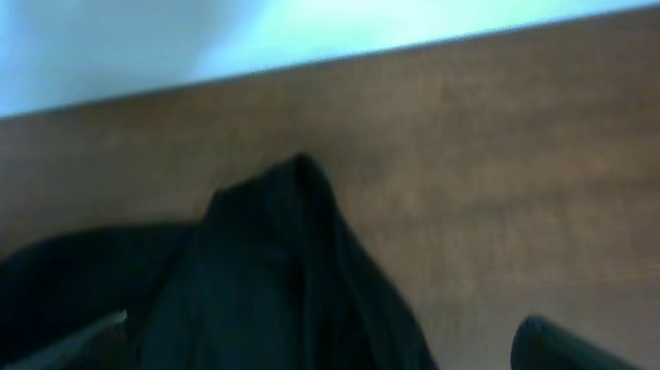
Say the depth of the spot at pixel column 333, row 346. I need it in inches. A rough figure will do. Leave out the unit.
8
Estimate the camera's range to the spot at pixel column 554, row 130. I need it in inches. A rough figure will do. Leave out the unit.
9
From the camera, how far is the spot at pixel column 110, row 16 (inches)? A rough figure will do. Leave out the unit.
8
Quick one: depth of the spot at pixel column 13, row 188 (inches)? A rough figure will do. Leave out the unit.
10
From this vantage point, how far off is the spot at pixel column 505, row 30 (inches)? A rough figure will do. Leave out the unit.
9
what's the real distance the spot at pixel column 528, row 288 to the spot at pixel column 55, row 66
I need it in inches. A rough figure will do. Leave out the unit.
11
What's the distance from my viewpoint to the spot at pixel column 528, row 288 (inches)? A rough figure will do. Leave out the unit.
8
